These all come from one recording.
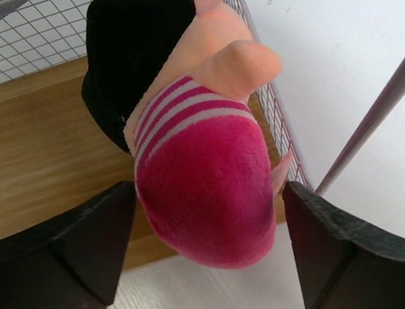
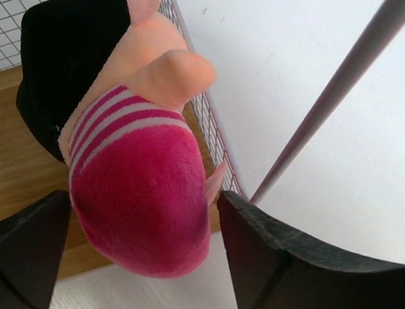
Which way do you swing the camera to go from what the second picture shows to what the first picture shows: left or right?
Left.

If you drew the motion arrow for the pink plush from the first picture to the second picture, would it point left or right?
Left.

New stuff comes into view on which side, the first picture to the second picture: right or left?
Right.

